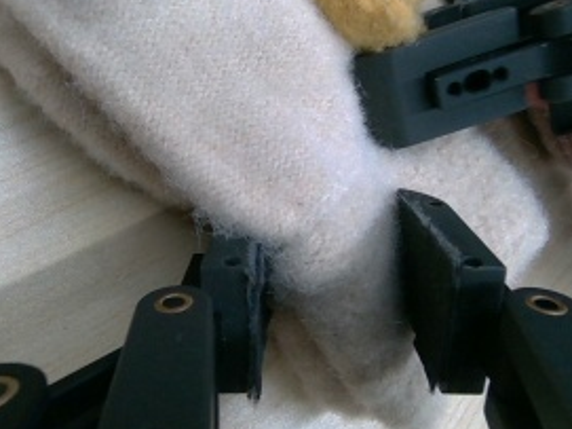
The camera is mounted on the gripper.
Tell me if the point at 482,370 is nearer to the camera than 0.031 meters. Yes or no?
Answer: no
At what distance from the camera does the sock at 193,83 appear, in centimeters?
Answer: 9.6
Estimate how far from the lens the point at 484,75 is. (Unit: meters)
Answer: 0.103
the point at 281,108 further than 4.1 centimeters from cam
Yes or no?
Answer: yes
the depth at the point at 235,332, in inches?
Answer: 2.9
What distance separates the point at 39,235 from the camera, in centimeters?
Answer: 9.2
